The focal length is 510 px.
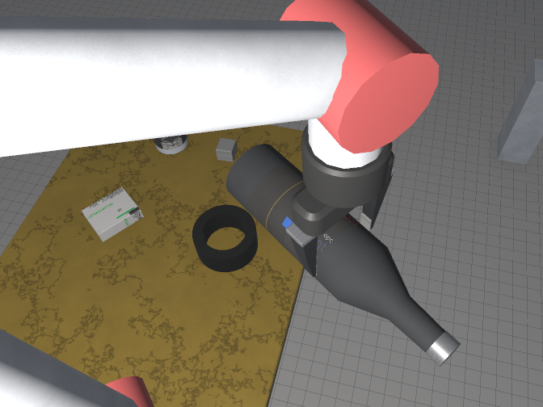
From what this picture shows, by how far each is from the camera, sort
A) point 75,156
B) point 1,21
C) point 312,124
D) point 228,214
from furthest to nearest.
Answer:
1. point 75,156
2. point 228,214
3. point 312,124
4. point 1,21

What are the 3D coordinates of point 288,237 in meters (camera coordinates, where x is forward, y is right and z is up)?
(0.543, 0.019, -0.036)

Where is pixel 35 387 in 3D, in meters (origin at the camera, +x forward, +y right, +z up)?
(0.387, -0.174, -0.136)

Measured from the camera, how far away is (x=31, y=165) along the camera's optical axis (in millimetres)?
2210

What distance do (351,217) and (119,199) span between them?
56.8 cm

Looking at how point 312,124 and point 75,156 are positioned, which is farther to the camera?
point 75,156

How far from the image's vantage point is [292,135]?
108.1 cm

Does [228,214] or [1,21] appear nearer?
[1,21]

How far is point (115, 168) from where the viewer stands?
105.0 cm

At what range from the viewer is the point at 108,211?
95.7 cm

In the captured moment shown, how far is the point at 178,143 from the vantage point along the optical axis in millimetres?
1048

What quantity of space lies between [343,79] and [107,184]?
0.821m

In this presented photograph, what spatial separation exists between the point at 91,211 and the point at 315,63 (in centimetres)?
76.9

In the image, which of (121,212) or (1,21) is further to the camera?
(121,212)

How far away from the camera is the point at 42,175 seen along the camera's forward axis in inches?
85.61

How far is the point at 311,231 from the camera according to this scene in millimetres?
430

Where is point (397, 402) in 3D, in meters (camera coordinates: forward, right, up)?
(1.587, 0.393, -0.623)

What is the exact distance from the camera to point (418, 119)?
7.428 ft

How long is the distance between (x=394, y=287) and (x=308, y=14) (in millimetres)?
287

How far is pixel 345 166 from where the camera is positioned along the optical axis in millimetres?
375

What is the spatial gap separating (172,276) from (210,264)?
72 millimetres

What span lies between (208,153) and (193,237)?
23.5 centimetres

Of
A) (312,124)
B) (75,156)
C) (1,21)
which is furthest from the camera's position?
(75,156)
